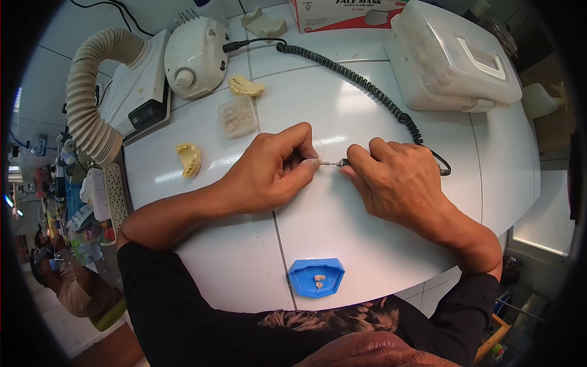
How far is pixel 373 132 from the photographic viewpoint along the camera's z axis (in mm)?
257

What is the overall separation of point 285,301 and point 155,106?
394mm

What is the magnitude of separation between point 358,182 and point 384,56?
0.230m

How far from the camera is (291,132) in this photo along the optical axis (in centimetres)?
20.0

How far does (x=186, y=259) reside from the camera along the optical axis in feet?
0.944

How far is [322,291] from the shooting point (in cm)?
25.3

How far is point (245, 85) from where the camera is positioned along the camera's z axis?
0.258 m

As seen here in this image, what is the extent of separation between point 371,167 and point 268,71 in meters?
0.219

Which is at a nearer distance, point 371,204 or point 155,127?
point 371,204

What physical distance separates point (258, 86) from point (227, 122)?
0.229 feet

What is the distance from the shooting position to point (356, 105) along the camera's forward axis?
0.849 ft

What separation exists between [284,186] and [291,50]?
8.75 inches

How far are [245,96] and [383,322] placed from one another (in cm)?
42.5

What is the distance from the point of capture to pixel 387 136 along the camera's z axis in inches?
9.98

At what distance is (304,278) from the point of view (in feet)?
0.845

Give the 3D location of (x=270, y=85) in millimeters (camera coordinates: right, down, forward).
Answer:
(-40, -146, 269)

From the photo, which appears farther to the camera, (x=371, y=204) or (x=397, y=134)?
(x=397, y=134)

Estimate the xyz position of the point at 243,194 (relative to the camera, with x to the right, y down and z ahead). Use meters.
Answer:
(-0.055, 0.018, 0.193)

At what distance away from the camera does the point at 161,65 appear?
0.717 feet

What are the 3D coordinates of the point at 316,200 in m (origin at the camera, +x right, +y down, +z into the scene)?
(0.029, 0.032, 0.262)
